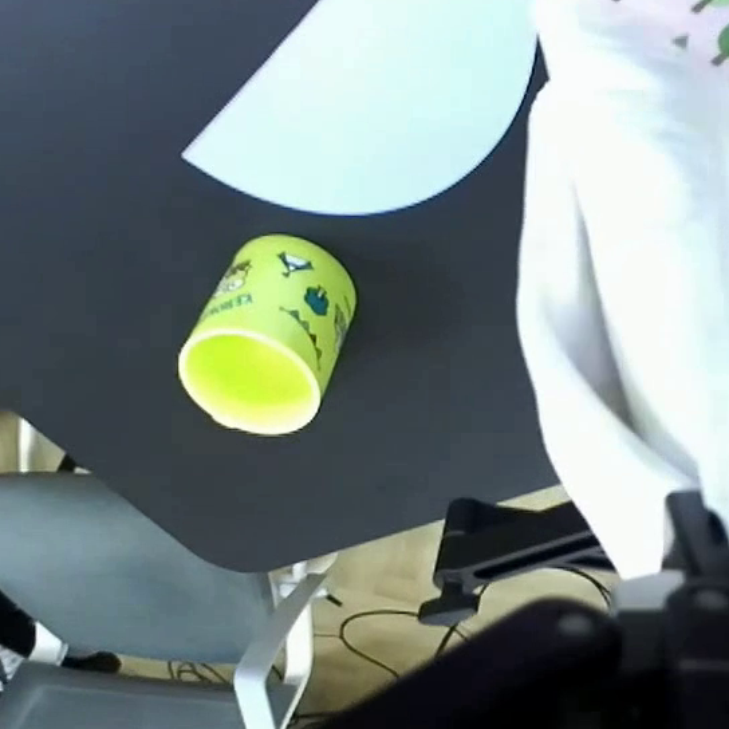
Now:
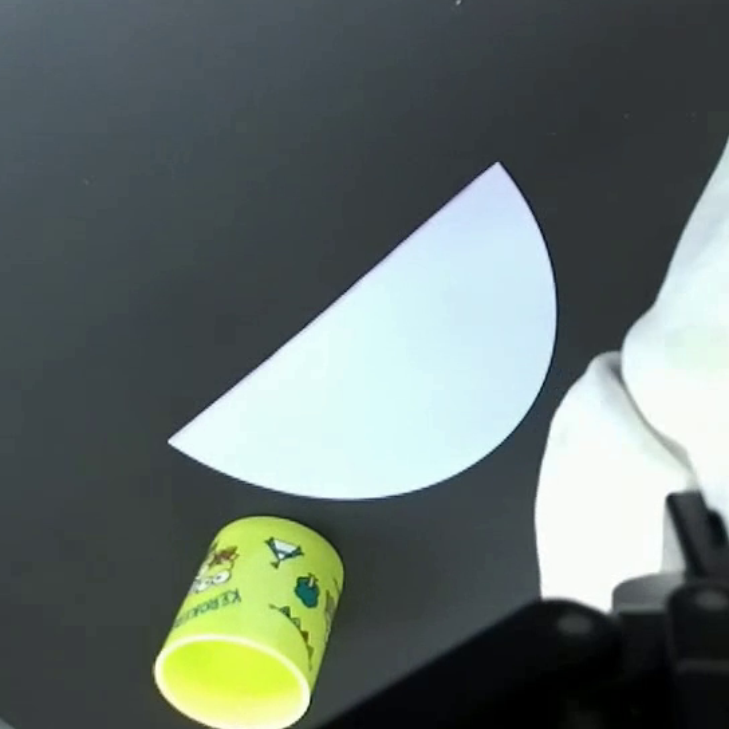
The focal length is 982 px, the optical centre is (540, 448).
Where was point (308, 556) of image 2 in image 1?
[318, 271]
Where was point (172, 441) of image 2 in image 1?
[183, 154]
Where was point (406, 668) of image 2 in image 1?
[419, 396]
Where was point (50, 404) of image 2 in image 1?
[69, 117]
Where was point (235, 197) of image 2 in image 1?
out of view
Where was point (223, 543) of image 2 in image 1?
[239, 258]
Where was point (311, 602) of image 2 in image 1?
[320, 311]
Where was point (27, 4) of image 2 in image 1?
out of view
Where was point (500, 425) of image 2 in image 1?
[488, 130]
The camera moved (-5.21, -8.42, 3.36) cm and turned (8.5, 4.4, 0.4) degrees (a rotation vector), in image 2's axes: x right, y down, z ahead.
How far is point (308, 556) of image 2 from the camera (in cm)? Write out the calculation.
Same point in image 1: (318, 271)
Lens distortion: small
Corrected for the turn = (318, 271) rotated by (-8.5, -4.4, -0.4) degrees = (240, 418)
Disparity in y = 418 - 556 = -138 px
Pixels from centre = 418 - 448 = -30 px
Depth = (focal length · move down - pixels from centre · move ahead) / disparity = (982 · (-8.42) - (-30) · 3.36) / (-138) = (-8268.44 - (-100.8)) / (-138) = -8167.64 / (-138) = 59.2 cm
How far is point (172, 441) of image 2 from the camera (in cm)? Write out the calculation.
Same point in image 1: (183, 154)
Lens distortion: small
Corrected for the turn = (183, 154) rotated by (-8.5, -4.4, -0.4) degrees = (107, 303)
Disparity in y = 303 - 441 = -138 px
Pixels from centre = 303 - 448 = -145 px
Depth = (focal length · move down - pixels from centre · move ahead) / disparity = (982 · (-8.42) - (-145) · 3.36) / (-138) = (-8268.44 - (-487.2)) / (-138) = -7781.24 / (-138) = 56.4 cm
